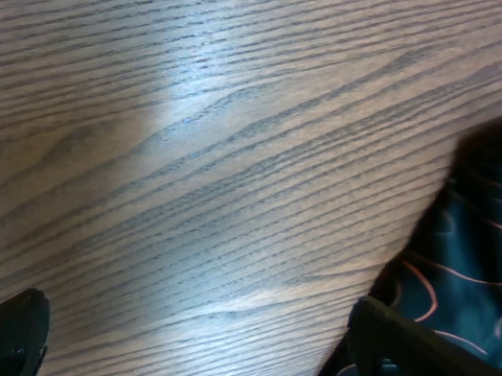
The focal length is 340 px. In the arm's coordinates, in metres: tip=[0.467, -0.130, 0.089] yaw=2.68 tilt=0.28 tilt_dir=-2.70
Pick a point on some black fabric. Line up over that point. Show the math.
Black fabric: pixel (457, 282)
Where the gripper would land: (170, 209)
Error right in the image ≈ 0.179 m
Error up in the image ≈ -0.050 m
Image right, in the arm's axes = (cos(yaw), sin(yaw)) = (cos(2.68), sin(2.68)) = (-0.895, 0.445)
Image up, in the arm's axes = (-sin(yaw), cos(yaw)) = (-0.445, -0.895)
Move = error right × image right + error up × image up = 0.179 × (-0.895, 0.445) + (-0.050) × (-0.445, -0.895) = (-0.138, 0.124) m
Goal = tip + move = (0.467, -0.130) + (-0.138, 0.124) = (0.329, -0.006) m
Length of the move = √((-0.138)² + 0.124²) = 0.186 m
Lined up to begin with (within 0.02 m)? 0.186 ≥ 0.02, so no
